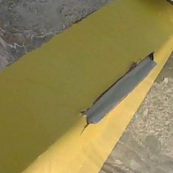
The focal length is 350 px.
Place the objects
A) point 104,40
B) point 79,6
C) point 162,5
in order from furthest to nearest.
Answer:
point 79,6
point 162,5
point 104,40

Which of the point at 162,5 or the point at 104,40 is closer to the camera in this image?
the point at 104,40

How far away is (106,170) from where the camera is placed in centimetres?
27.9

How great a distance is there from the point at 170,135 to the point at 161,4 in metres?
0.088

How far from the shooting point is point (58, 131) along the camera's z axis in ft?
0.344

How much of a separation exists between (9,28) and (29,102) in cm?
17.1

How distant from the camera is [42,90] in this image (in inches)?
4.47

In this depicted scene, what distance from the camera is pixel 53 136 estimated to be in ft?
0.338

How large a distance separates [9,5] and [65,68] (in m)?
0.149

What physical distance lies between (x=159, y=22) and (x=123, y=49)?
0.031m

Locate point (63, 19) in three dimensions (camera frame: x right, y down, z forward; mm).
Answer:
(-16, -44, 229)

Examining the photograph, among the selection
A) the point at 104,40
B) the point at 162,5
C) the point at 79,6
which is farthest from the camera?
the point at 79,6

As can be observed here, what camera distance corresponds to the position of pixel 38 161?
0.097 meters

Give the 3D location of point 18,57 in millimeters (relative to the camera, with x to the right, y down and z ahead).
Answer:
(-56, -24, 277)

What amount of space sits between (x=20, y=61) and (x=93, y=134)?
0.139 ft

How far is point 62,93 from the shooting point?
0.115m

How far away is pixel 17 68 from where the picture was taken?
0.385 feet

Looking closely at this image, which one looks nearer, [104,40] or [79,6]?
[104,40]

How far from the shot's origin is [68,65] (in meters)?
0.125

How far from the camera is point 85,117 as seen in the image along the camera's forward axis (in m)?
0.112

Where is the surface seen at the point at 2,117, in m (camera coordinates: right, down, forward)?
(-0.025, 0.009, 0.102)
